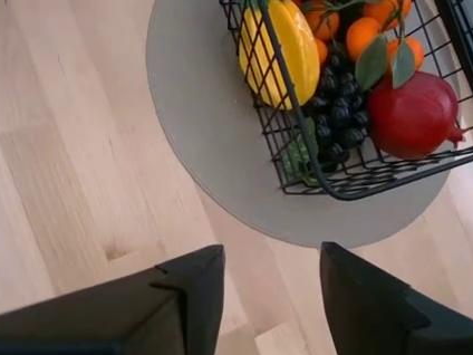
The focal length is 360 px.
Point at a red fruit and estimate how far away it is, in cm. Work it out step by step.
Position in the image: (413, 109)
Endpoints: (405, 83), (423, 156)
Span in pixels = √((423 - 405)² + (156 - 83)²) = 75 px
Actual span ≈ 7.0 cm
Depth = focal length × actual span / span in pixels = 360 × 7.0 / 75 = 33.6 cm
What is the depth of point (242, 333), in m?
0.33
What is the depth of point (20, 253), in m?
0.29
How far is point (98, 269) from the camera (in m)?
0.30
